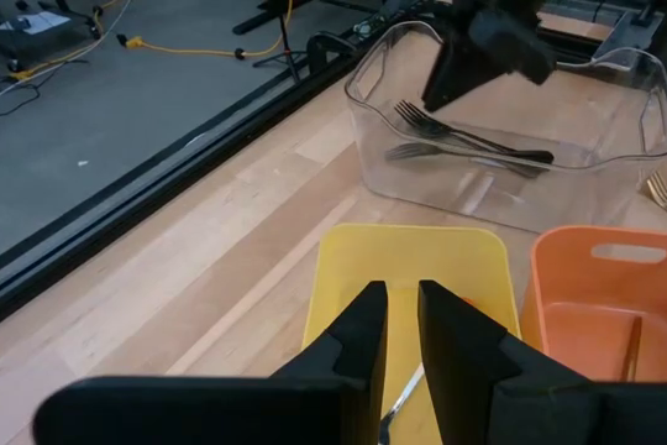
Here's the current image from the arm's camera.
- Along the approach axis only, how far from the fingertips to the silver utensil at (402, 399)?
A: 42 millimetres B: 115 millimetres C: 70 millimetres
- B
- In the photo, does the silver utensil at (402, 399) appear to the left of the hand?
A: Yes B: No
- B
